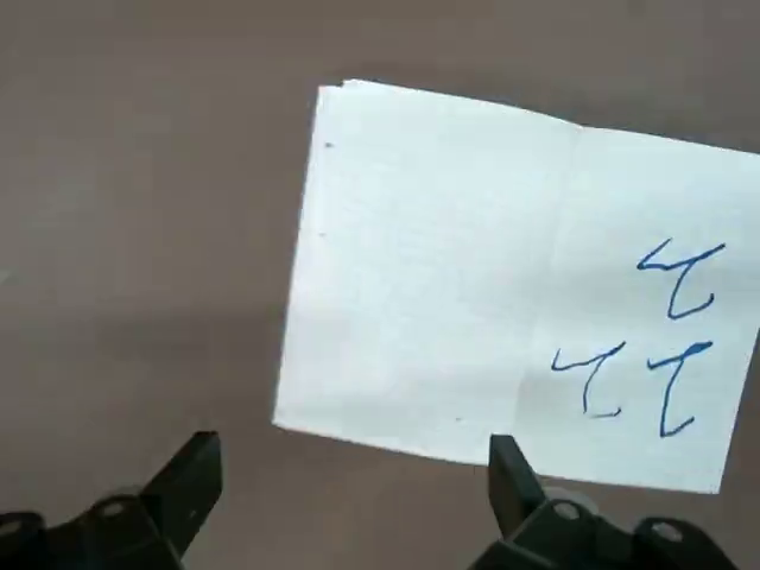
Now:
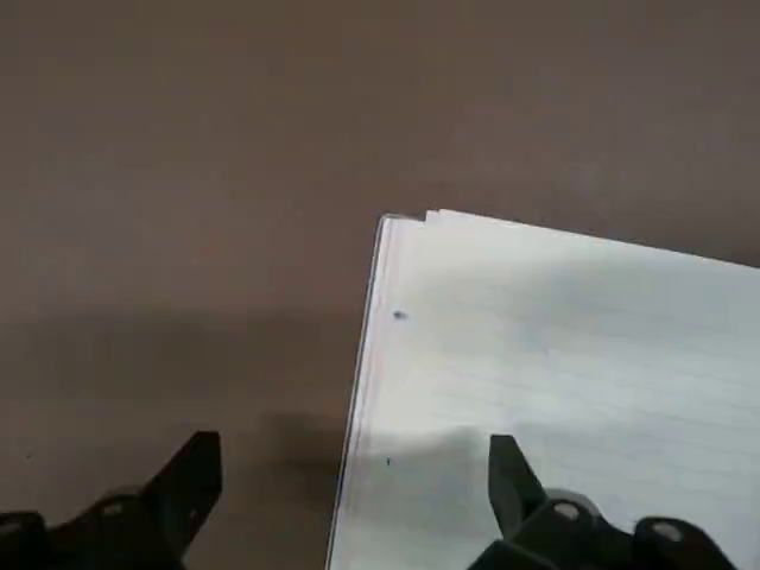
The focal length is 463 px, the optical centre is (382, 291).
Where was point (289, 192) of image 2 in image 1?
[259, 71]
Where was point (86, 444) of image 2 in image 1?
[137, 232]
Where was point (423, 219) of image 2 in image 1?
[341, 86]
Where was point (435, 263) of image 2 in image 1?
[347, 112]
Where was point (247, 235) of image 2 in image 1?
[234, 98]
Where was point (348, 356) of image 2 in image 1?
[297, 173]
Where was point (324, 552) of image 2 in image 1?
[284, 296]
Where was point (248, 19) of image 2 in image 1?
out of view
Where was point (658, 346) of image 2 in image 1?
[482, 162]
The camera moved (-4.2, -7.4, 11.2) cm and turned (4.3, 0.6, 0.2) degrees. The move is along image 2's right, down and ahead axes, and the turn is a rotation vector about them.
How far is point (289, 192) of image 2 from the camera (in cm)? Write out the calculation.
In image 1: (259, 71)
Lens distortion: small
With the camera's turn undone = (259, 71) rotated by (-4.3, -0.6, -0.2) degrees = (257, 112)
Shift in y = 112 - 192 = -80 px
Pixels from centre = 112 - 291 = -179 px
Depth = (focal length * move down - pixels from centre * move ahead) / shift = (463 * (-7.4) - (-179) * 11.2) / (-80) = (-3426.2 - (-2004.8)) / (-80) = -1421.4 / (-80) = 17.8 cm
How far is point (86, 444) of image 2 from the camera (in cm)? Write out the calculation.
In image 1: (137, 232)
Lens distortion: small
With the camera's turn undone = (137, 232) rotated by (-4.3, -0.6, -0.2) degrees = (132, 268)
Shift in y = 268 - 444 = -176 px
Pixels from centre = 268 - 291 = -23 px
Depth = (focal length * move down - pixels from centre * move ahead) / shift = (463 * (-7.4) - (-23) * 11.2) / (-176) = (-3426.2 - (-257.6)) / (-176) = -3168.6 / (-176) = 18.0 cm
